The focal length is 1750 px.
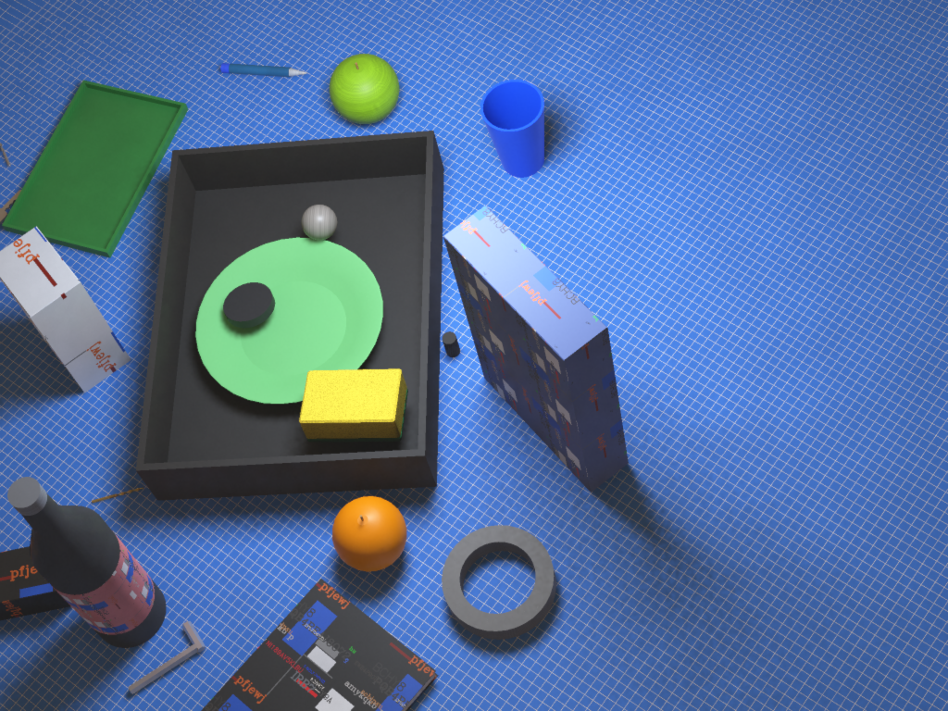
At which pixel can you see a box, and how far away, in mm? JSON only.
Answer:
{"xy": [60, 309], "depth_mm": 1813}

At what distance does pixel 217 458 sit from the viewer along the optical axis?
187.0cm

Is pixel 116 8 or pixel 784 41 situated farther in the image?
pixel 116 8

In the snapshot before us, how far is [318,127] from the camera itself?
6.787 ft

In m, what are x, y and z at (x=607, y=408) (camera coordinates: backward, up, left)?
(-1.676, -0.051, -0.128)

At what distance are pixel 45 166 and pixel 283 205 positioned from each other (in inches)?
12.09

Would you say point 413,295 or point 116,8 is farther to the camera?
point 116,8

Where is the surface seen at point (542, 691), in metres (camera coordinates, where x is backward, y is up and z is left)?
(-1.700, -0.325, -0.067)

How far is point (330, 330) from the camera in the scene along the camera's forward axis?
75.69 inches

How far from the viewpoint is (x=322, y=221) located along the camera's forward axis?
1.934 m

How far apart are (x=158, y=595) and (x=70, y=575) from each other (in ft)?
0.568

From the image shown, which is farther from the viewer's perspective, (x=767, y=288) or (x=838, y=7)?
(x=838, y=7)

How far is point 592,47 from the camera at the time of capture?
2068mm

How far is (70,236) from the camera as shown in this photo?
2.039 metres

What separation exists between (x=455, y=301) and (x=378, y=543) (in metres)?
0.321

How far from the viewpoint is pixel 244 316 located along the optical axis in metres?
1.915

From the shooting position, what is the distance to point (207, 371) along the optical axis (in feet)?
6.314

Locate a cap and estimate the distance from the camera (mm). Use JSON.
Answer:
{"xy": [451, 344], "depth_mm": 1868}

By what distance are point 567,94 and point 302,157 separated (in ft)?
1.045
